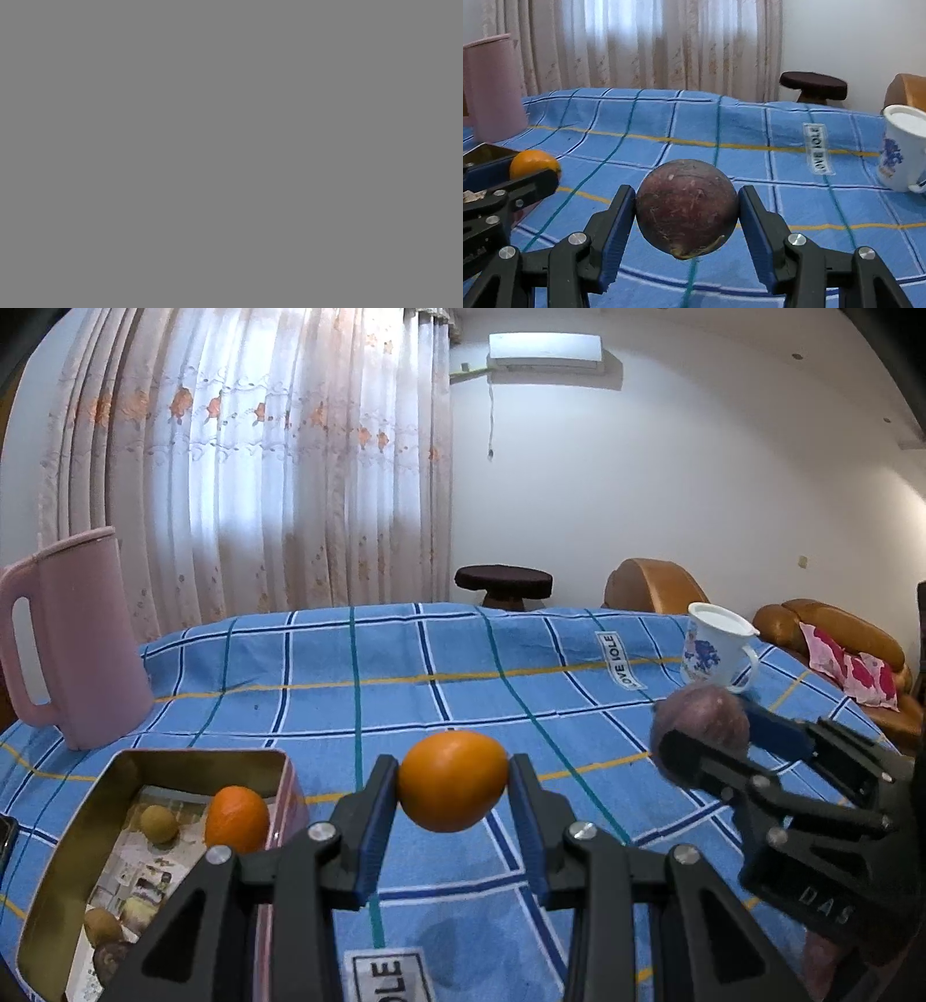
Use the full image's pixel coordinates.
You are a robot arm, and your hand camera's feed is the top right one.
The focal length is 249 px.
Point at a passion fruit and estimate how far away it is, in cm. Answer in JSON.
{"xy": [687, 209], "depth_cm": 9.6}
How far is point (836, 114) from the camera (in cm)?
35.6
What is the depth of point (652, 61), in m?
1.408
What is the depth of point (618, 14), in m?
1.202
